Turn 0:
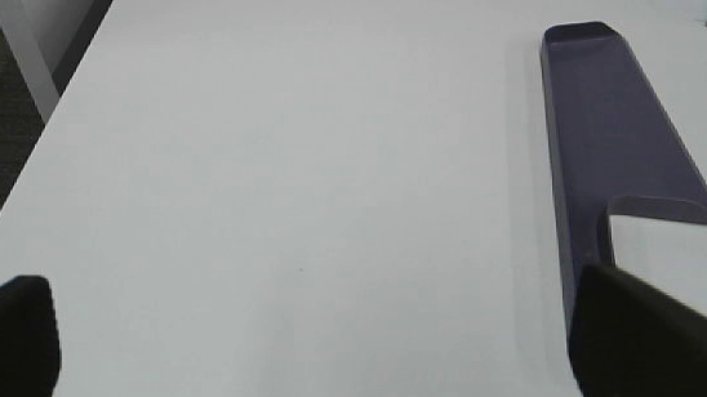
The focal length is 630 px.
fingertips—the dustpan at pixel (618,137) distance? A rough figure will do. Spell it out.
Forty-three centimetres.
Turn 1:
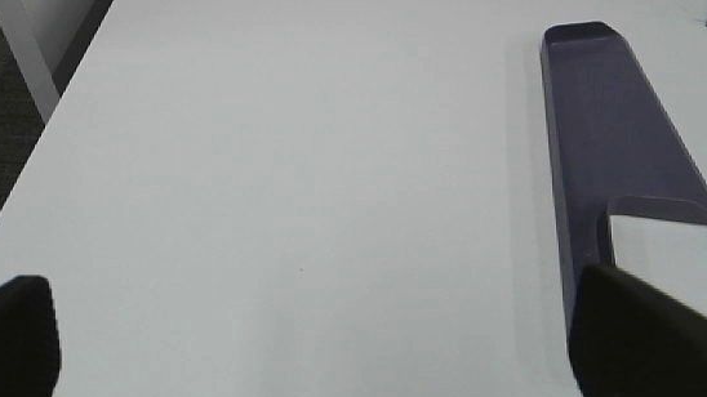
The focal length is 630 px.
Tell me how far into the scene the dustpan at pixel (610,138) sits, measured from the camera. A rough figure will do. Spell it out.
Forty-eight centimetres.
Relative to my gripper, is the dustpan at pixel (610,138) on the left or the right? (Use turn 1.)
Right.
